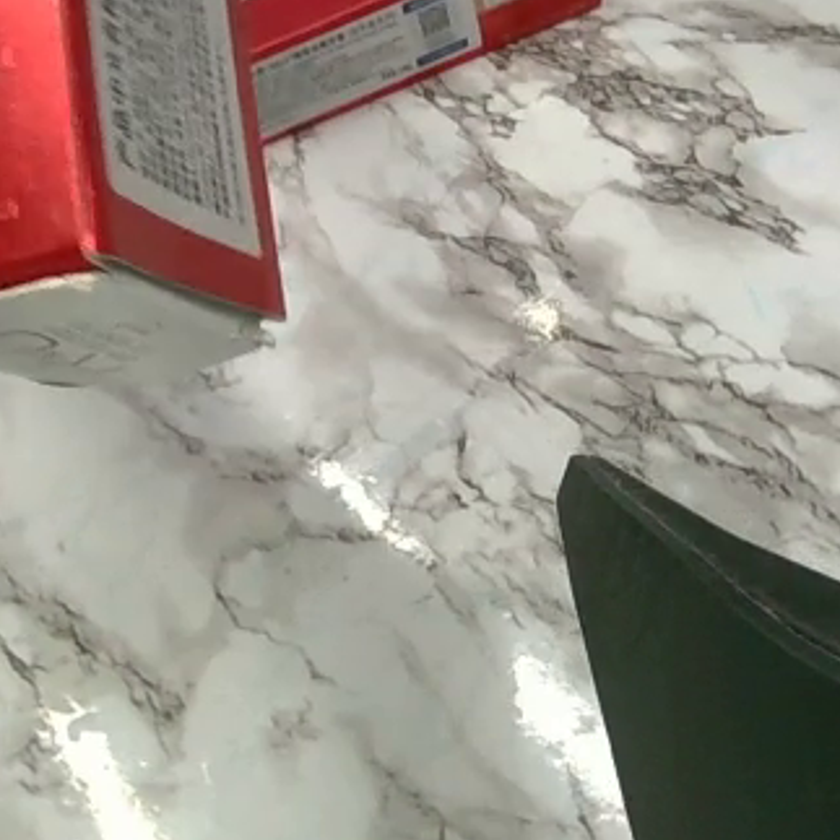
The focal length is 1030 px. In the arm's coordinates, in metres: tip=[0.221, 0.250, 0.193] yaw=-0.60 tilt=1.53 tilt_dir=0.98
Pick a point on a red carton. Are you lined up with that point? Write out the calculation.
Red carton: pixel (35, 198)
Where the gripper would land if lowered straight down: (264, 483)
Offset right in the picture ≈ -0.009 m
Offset up in the picture ≈ 0.005 m
Picture right, in the arm's axes = (cos(yaw), sin(yaw)) = (cos(-0.60), sin(-0.60)) = (0.825, -0.565)
Picture up, in the arm's axes = (-sin(yaw), cos(yaw)) = (0.565, 0.825)
Move = offset right · picture right + offset up · picture up = -0.009 · (0.825, -0.565) + 0.005 · (0.565, 0.825) = (-0.005, 0.009) m
New position = tip + move = (0.221, 0.250) + (-0.005, 0.009) = (0.216, 0.259) m
Length of the move = √((-0.005)² + 0.009²) = 0.010 m
Lined up (within 0.02 m)? 0.010 < 0.02, so yes
